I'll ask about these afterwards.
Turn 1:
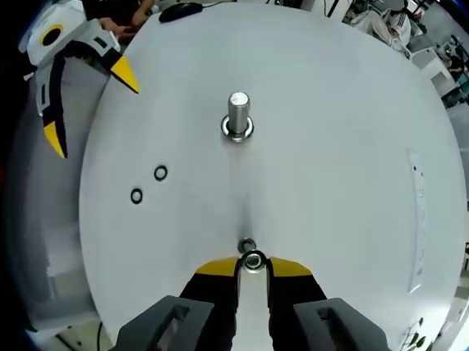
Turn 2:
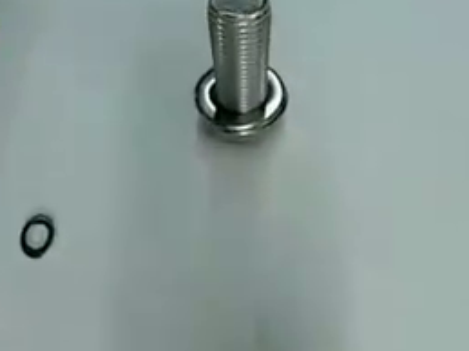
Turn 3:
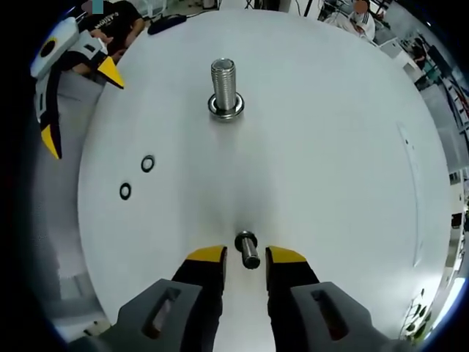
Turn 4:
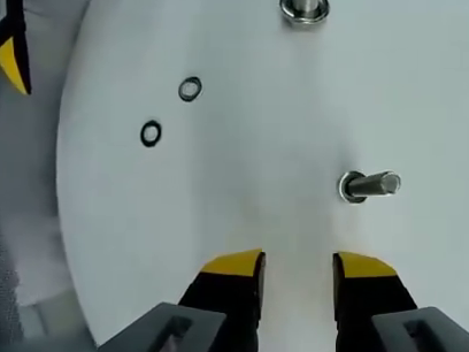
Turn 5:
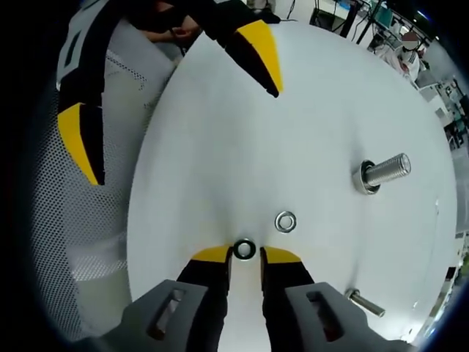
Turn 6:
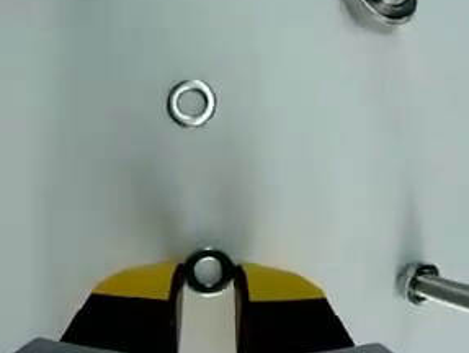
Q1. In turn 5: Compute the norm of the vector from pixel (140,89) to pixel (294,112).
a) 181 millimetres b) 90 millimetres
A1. a

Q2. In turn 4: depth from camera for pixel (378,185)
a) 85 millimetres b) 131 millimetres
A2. a

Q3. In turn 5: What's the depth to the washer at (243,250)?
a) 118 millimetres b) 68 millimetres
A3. a

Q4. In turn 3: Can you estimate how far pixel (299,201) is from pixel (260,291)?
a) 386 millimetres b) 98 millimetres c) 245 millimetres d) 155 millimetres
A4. b

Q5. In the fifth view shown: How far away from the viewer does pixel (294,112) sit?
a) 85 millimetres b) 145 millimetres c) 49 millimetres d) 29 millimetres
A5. b

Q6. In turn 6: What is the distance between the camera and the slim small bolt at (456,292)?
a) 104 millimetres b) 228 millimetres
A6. a

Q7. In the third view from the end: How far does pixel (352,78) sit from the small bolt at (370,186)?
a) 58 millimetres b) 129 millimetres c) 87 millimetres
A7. c

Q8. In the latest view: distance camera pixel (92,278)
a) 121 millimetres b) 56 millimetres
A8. a

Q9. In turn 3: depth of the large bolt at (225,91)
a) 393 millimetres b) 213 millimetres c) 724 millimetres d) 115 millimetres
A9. d

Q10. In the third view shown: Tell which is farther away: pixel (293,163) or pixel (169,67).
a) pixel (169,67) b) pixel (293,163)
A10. a

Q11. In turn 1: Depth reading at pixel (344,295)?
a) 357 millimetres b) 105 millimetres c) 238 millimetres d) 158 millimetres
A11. d

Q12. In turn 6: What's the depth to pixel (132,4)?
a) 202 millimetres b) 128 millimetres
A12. b

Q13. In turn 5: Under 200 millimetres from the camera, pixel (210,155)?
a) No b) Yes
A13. b

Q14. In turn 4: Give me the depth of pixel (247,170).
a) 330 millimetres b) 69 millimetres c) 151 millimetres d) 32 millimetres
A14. c

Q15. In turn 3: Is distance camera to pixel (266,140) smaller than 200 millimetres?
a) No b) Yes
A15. b

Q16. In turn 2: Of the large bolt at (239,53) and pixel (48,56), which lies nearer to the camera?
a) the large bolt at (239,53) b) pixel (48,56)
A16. a

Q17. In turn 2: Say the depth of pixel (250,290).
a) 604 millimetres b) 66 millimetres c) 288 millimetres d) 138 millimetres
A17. d

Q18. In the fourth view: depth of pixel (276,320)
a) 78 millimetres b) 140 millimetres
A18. b

